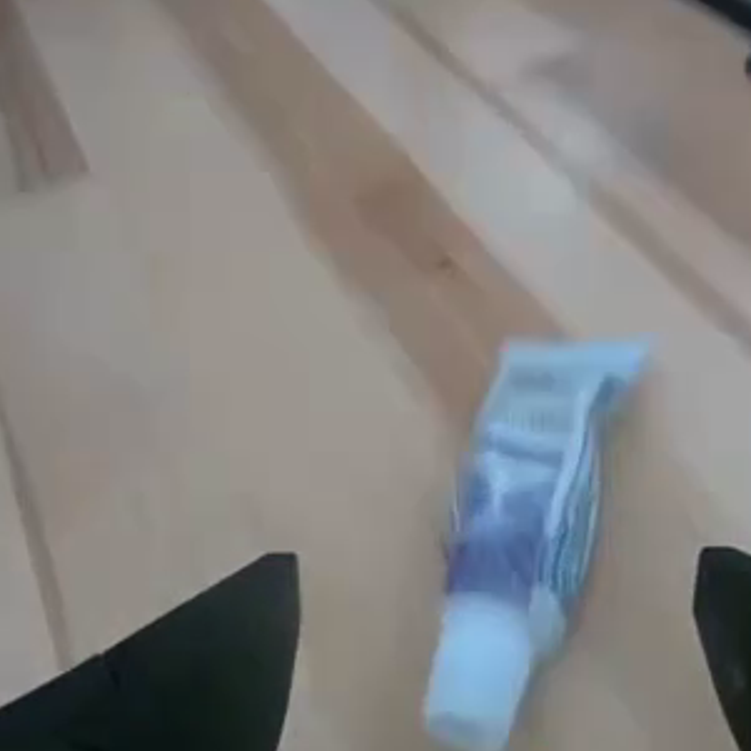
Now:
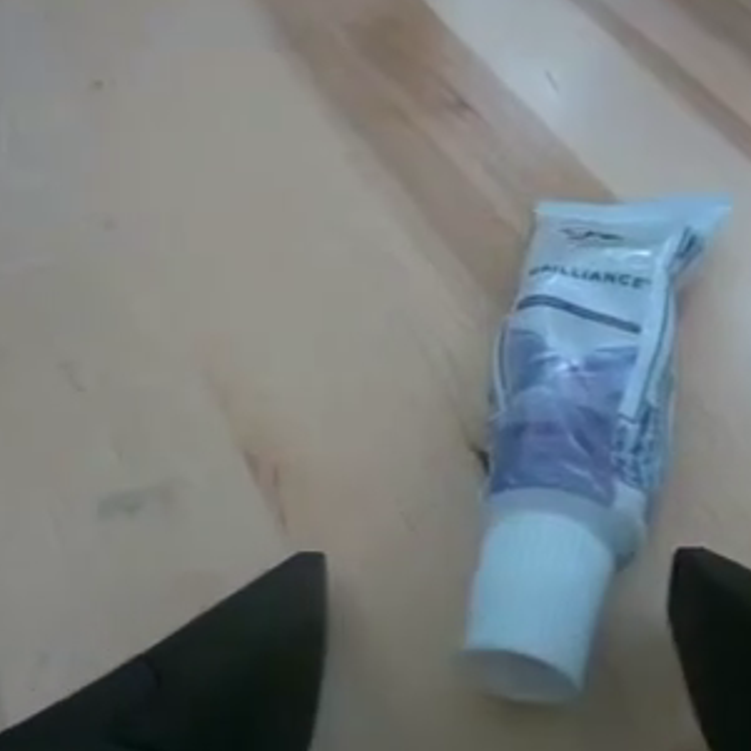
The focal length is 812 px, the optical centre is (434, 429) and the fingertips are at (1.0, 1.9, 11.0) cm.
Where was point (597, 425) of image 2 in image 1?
[523, 544]
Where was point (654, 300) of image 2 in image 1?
[574, 438]
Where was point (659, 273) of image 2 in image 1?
[580, 415]
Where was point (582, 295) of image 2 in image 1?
[519, 436]
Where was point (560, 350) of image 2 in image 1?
[499, 484]
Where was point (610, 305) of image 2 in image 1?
[539, 444]
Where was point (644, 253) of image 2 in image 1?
[566, 400]
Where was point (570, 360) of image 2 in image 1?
[505, 492]
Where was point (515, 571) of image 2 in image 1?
[459, 655]
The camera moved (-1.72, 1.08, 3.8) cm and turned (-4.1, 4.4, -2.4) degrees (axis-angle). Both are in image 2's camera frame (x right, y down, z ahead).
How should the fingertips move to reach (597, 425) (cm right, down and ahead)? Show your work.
Match in image 1: (523, 544)
Lens distortion: small
Without the rotation = (523, 544) rotated by (4.1, -4.4, 2.4) degrees = (456, 487)
Parallax in x = 456 - 597 = -141 px
Pixels from centre = 456 - 434 = 22 px
Depth = (focal length * move right - pixels from centre * move ahead) / parallax = (812 * (-1.72) - 22 * 3.8) / (-141) = (-1396.64 - 83.6) / (-141) = -1480.24 / (-141) = 10.5 cm
Right of the camera = (x - centre x) * depth / focal length = (597 - 434) * 10.5 / 812 = 2.1 cm
Down from the camera = (y - centre y) * depth / focal length = (425 - 429) * 10.5 / 812 = -0.1 cm
Offset = (right, down, depth) - fingertips = (2.1, -0.1, 10.5) - (1.0, 1.9, 11.0) = (1.1, -2.0, -0.5) cm
Would the fingertips close on that exact spot? no
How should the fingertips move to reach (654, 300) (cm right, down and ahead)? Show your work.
Match in image 1: (574, 438)
Lens distortion: small
Without the rotation = (574, 438) rotated by (4.1, -4.4, 2.4) degrees = (511, 385)
Parallax in x = 511 - 654 = -143 px
Pixels from centre = 511 - 434 = 77 px
Depth = (focal length * move right - pixels from centre * move ahead) / parallax = (812 * (-1.72) - 77 * 3.8) / (-143) = (-1396.64 - 292.6) / (-143) = -1689.24 / (-143) = 11.8 cm
Right of the camera = (x - centre x) * depth / focal length = (654 - 434) * 11.8 / 812 = 3.2 cm
Down from the camera = (y - centre y) * depth / focal length = (300 - 429) * 11.8 / 812 = -1.9 cm
Offset = (right, down, depth) - fingertips = (3.2, -1.9, 11.8) - (1.0, 1.9, 11.0) = (2.2, -3.8, 0.8) cm
Would the fingertips close on that exact spot? no
